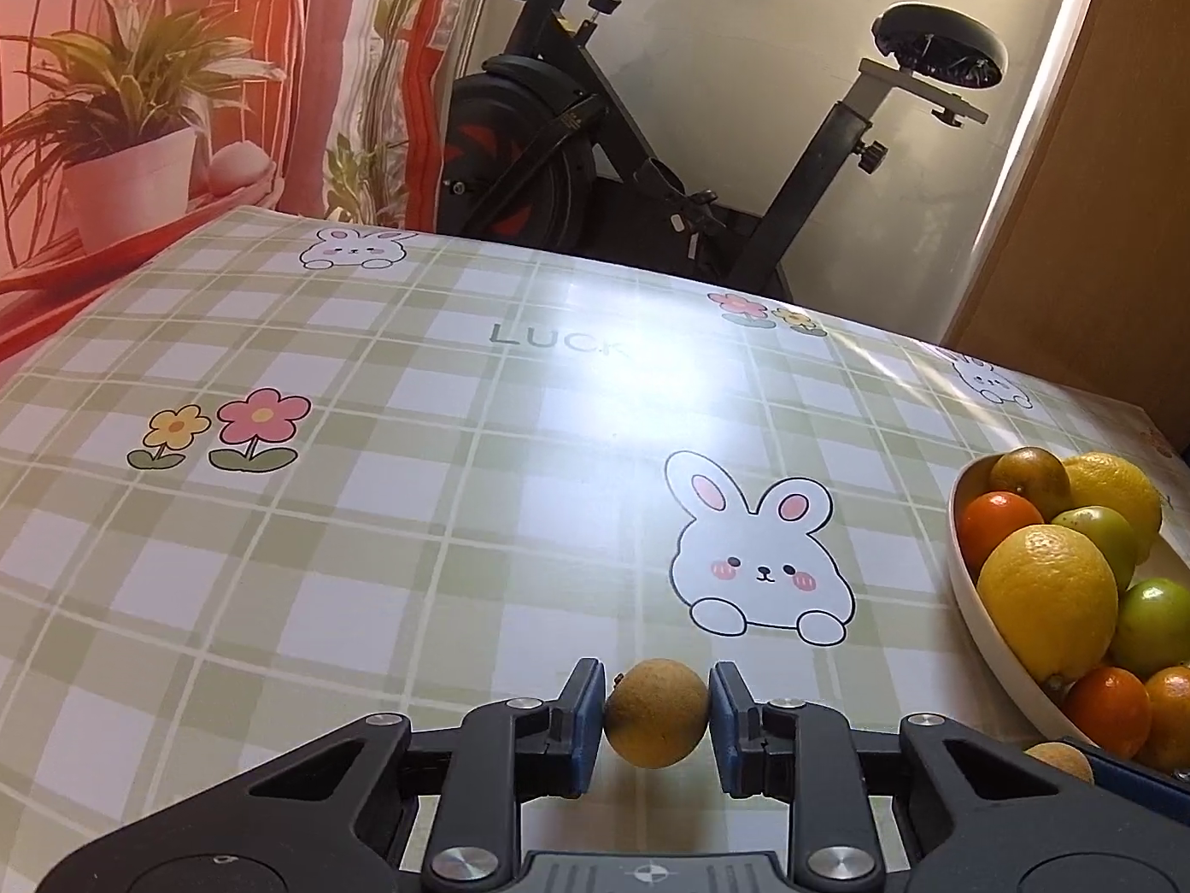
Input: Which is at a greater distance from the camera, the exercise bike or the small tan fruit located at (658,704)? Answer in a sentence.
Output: The exercise bike lies farther out.
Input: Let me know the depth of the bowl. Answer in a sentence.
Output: That's 17.3 cm.
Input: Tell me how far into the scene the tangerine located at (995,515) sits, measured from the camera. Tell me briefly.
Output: Close to 22.8 cm.
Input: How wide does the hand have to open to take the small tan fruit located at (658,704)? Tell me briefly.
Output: 2.2 cm
